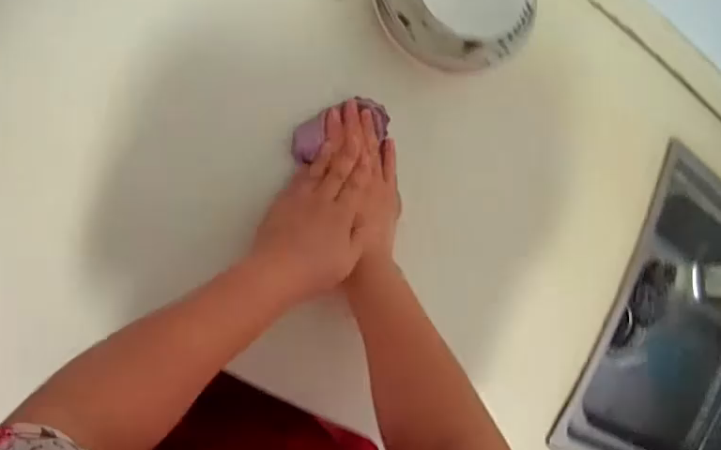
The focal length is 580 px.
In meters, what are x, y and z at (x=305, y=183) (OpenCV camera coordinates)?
(-0.050, -0.038, 0.527)

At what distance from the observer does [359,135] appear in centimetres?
56.1

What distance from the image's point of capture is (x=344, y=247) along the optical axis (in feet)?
1.60

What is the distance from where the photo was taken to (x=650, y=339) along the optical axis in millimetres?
951

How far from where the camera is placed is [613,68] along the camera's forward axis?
27.10 inches

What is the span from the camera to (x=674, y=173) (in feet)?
2.31

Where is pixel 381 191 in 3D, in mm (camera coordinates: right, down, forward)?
(20, -32, 557)

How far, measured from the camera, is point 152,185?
21.67 inches

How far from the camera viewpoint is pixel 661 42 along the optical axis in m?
0.69

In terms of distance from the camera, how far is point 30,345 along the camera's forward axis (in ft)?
1.65

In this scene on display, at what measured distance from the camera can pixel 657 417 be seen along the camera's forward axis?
95.1 cm
